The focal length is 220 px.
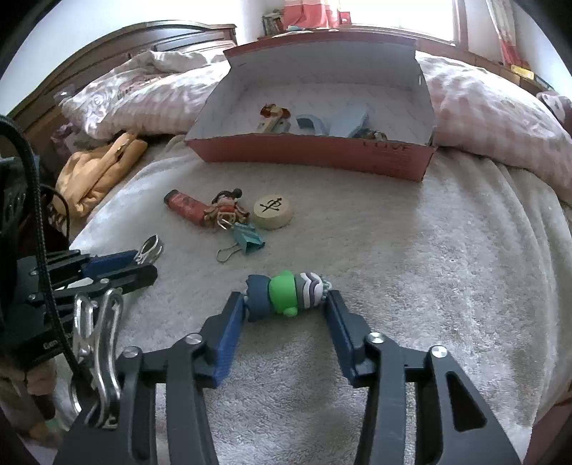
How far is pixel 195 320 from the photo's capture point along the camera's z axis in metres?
0.130

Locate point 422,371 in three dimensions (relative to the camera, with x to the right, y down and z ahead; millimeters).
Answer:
(51, 49, 60)

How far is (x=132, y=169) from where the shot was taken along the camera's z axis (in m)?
0.366

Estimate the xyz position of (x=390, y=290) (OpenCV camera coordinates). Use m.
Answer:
(0.065, 0.031, 0.123)

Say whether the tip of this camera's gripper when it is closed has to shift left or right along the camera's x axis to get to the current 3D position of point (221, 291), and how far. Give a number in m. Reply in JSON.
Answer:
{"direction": "left", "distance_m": 0.045}

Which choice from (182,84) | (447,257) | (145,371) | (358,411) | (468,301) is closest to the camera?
(145,371)

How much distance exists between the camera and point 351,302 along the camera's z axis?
12.3cm

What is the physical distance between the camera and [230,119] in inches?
11.61

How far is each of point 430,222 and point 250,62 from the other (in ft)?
1.077

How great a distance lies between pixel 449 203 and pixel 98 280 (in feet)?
0.956

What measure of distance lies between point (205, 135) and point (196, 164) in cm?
4.3

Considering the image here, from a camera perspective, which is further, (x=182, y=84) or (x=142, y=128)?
(x=142, y=128)

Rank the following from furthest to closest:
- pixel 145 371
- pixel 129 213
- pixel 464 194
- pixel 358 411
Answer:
pixel 129 213 → pixel 464 194 → pixel 358 411 → pixel 145 371

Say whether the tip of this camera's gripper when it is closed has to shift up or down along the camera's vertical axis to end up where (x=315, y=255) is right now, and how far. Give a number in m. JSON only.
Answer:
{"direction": "up", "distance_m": 0.027}

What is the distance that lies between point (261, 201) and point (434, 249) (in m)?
0.141

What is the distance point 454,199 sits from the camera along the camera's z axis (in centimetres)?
16.2

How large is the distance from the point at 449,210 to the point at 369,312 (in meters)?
0.126

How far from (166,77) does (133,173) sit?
437 millimetres

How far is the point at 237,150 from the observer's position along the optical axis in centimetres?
23.2

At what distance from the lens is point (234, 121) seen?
29.0cm

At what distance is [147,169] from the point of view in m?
0.309

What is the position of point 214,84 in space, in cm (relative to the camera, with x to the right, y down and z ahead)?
(-14.3, -31.5, 34.3)

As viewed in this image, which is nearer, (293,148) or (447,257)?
(447,257)

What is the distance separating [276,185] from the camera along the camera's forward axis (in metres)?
0.210

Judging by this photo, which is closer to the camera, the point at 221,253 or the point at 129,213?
the point at 221,253

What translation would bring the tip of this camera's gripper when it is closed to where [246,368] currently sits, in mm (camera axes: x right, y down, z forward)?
(-23, 34, -23)

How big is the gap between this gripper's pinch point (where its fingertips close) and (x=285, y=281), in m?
0.018
